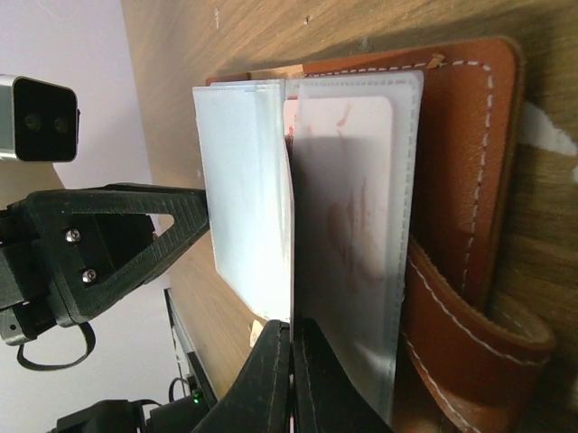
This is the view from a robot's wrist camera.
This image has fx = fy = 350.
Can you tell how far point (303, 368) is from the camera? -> 6.8 centimeters
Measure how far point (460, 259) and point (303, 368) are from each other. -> 3.6 centimeters
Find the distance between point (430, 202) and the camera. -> 7.0 centimeters
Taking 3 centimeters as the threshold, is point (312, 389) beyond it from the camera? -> Yes
